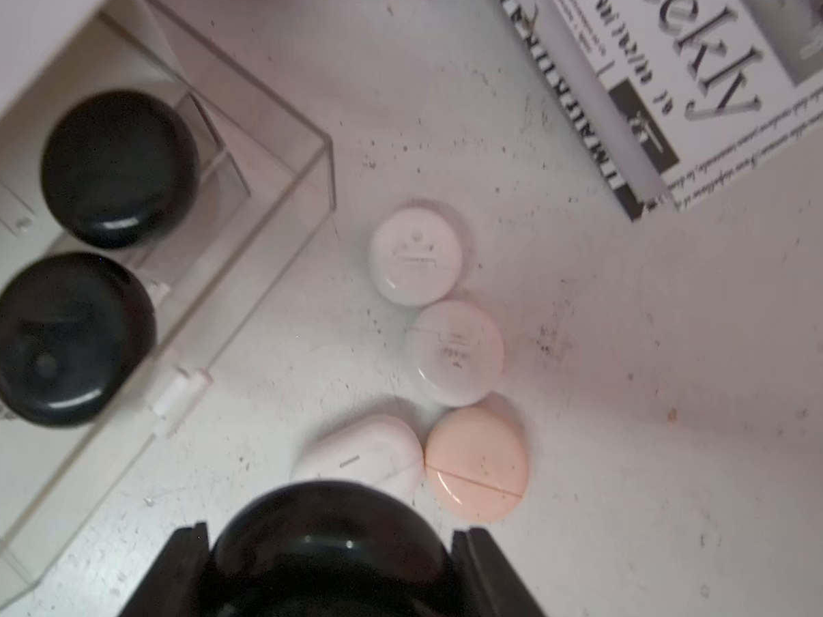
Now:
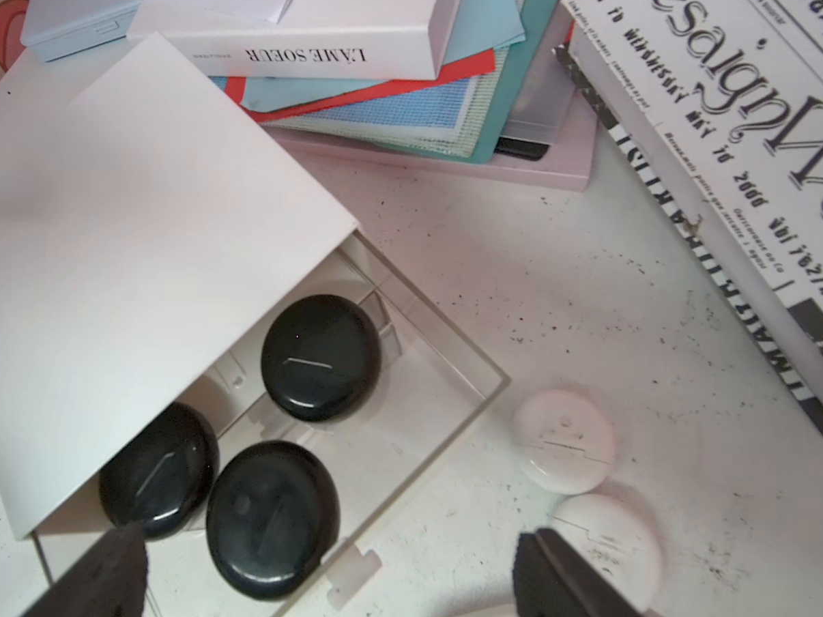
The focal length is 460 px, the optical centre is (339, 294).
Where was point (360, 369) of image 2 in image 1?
[170, 176]
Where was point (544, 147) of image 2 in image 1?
out of view
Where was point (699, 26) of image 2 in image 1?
out of view
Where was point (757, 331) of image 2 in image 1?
[583, 127]
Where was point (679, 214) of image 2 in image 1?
[518, 11]
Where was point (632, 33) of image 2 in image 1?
out of view
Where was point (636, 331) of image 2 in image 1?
[481, 142]
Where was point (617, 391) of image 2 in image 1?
[465, 203]
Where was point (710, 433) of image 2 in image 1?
[544, 230]
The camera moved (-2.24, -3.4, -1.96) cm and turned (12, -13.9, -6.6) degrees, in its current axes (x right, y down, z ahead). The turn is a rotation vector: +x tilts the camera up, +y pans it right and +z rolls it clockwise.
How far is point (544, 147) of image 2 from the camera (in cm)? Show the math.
Same point in image 1: out of view, so can't triangulate
Estimated depth: about 30.1 cm
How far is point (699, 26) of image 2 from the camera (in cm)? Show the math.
Same point in image 1: out of view, so can't triangulate
Estimated depth: about 24.3 cm
